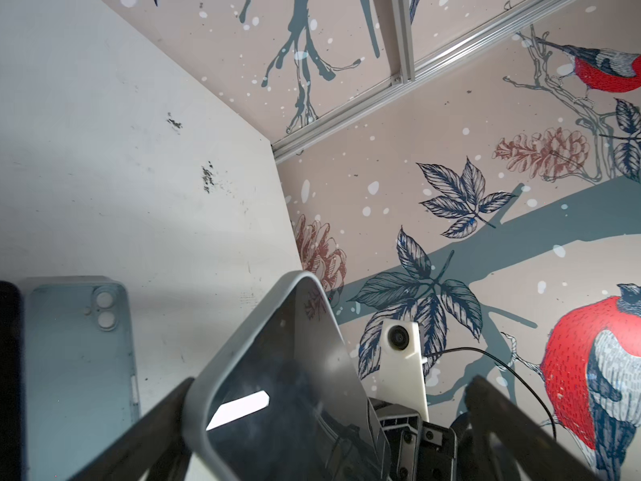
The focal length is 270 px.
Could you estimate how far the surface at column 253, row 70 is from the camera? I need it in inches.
23 in
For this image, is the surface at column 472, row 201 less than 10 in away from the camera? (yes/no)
no
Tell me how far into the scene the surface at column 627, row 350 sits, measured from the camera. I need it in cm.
47 cm
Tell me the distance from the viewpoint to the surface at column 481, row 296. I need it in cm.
58 cm
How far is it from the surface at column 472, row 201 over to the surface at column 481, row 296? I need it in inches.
8 in
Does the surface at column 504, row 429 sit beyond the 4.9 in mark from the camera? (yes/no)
no
